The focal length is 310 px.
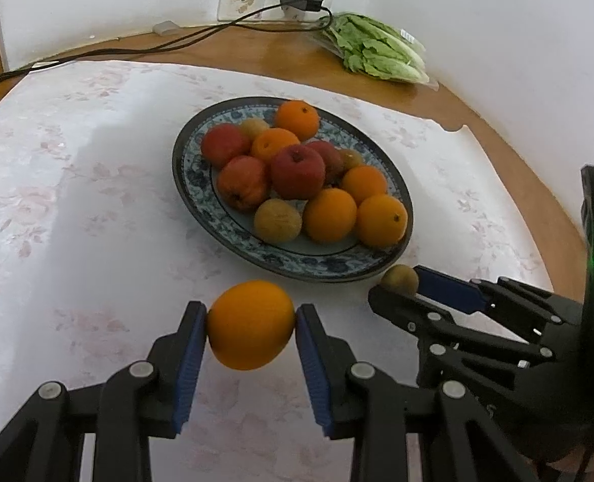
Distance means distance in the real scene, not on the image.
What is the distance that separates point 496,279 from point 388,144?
0.572 feet

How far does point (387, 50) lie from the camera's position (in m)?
0.423

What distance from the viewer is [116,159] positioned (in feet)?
0.611

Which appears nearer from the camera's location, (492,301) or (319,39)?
(492,301)

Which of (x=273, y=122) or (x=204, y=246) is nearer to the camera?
(x=204, y=246)

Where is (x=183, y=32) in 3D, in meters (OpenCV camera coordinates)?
(-0.153, -0.306, 0.358)

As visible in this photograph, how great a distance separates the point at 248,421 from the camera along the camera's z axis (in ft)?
0.423

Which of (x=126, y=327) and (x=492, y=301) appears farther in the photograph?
(x=492, y=301)

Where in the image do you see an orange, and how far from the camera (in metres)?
(251, 325), 0.107 metres

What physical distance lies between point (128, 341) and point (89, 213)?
0.084 metres

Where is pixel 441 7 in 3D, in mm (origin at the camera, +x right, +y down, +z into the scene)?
(348, -502, 492)

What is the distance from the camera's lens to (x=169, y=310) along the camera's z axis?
14.6cm

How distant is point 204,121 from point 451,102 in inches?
20.64

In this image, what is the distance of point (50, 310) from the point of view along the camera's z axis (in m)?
0.120

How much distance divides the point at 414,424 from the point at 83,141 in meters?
0.256

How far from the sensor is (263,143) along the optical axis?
19.2 cm

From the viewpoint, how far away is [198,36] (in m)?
0.359

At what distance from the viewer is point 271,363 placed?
149mm
